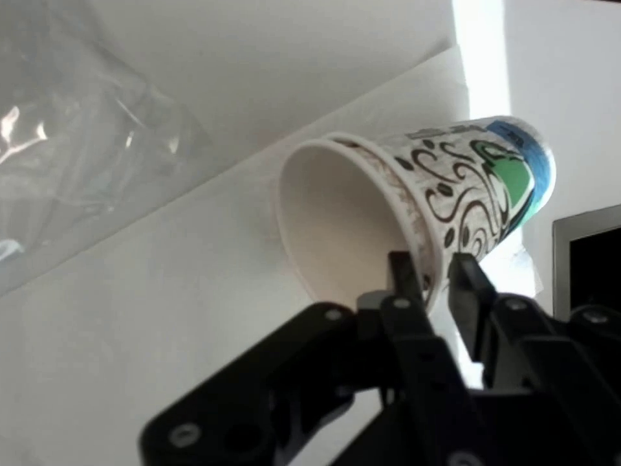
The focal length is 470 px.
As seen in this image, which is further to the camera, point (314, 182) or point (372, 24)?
point (372, 24)

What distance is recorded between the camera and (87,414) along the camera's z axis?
8.22 inches

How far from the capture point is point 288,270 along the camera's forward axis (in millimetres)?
241

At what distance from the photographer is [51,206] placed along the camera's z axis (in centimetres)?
19.5

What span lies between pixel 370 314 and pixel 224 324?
118 mm

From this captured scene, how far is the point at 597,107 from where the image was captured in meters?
0.337

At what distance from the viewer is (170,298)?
21.8cm

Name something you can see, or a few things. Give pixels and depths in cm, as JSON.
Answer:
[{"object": "green-printed paper cup", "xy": [479, 181], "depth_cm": 18.3}]

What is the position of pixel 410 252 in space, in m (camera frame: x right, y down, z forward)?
(0.034, 0.007, 0.159)

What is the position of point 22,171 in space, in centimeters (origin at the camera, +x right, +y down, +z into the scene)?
(-10.9, -2.3, 19.0)

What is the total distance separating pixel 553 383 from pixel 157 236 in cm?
17.1

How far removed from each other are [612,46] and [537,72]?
3.34 inches

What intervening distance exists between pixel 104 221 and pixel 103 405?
79 millimetres

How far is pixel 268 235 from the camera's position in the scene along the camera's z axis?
0.770 feet

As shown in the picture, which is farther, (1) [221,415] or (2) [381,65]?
(2) [381,65]

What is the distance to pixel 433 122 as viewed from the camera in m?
0.271

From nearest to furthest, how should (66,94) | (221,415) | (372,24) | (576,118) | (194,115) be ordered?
1. (221,415)
2. (66,94)
3. (194,115)
4. (372,24)
5. (576,118)

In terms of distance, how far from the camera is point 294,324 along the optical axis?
11.6 centimetres
